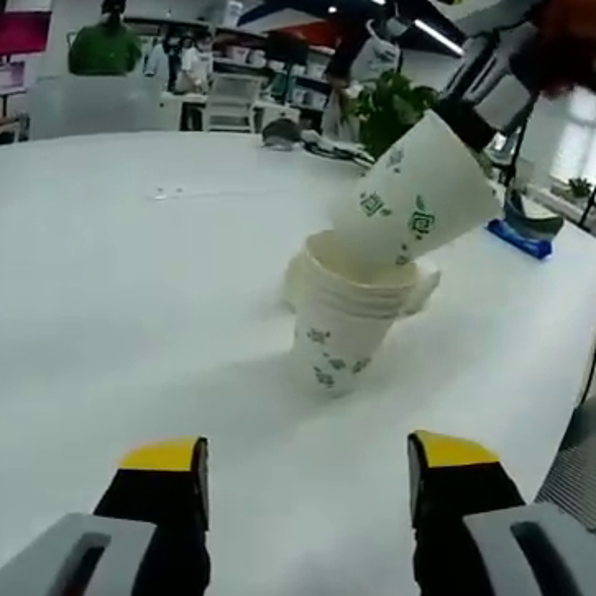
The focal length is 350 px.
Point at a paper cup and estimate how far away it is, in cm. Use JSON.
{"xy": [424, 194], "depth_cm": 16.0}
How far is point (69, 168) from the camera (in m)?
0.562
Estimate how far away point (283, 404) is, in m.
0.230
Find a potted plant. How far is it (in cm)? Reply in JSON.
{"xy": [391, 104], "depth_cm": 71.7}
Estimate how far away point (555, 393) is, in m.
0.284
